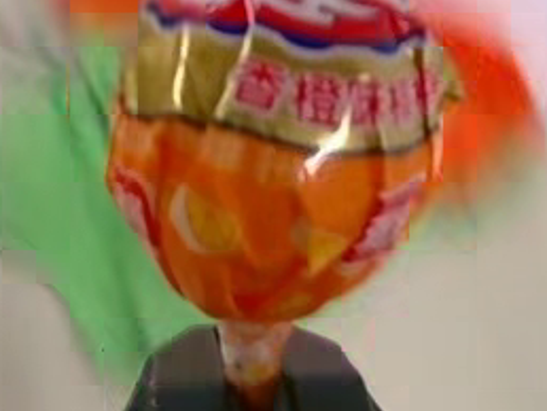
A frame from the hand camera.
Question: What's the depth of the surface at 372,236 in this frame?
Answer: about 2.9 inches

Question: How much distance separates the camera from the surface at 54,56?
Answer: about 24.6 inches

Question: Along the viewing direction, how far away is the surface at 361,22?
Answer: about 3.0 inches

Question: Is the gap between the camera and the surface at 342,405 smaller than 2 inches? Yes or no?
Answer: no

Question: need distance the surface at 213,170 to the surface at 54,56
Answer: about 23.1 inches

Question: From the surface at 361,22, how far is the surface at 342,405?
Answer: about 1.4 inches

